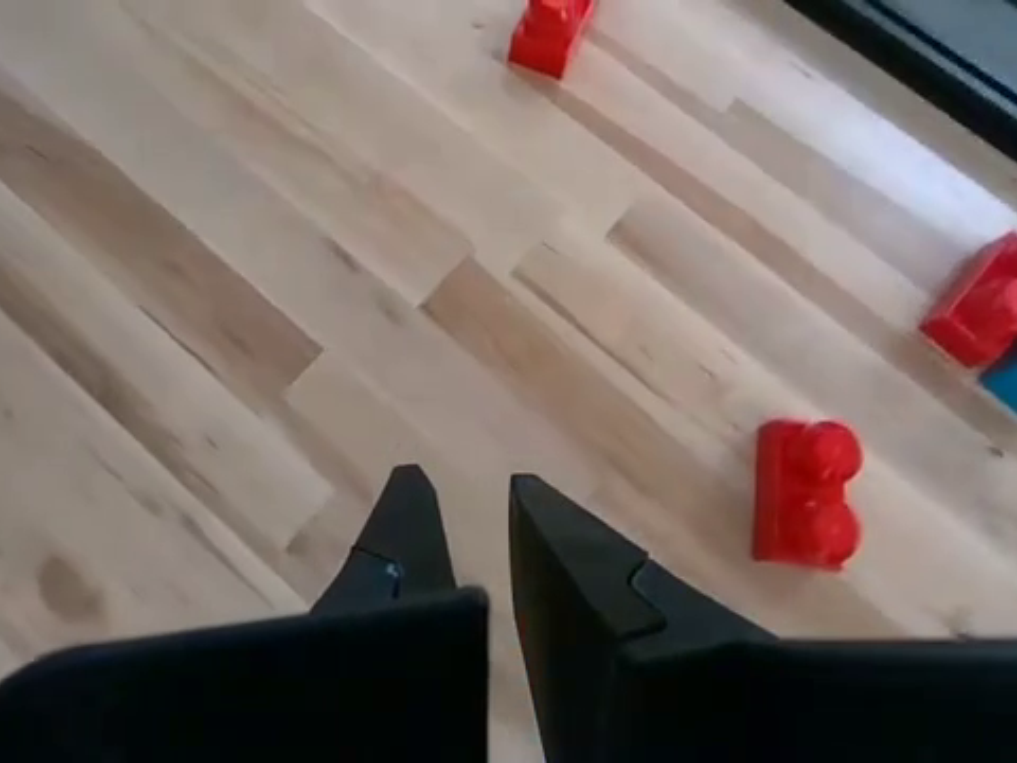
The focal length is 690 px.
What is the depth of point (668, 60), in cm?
37.3
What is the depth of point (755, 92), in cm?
37.0
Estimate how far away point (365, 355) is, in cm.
32.7
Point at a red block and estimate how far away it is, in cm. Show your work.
Position in the image: (806, 492)
Edges: (805, 566), (808, 422)
Apparent size = sqrt((808 - 805)^2 + (566 - 422)^2) = 144 px
Real size: about 6.1 cm
Depth = focal length * real size / apparent size = 690 * 6.1 / 144 = 29.2 cm
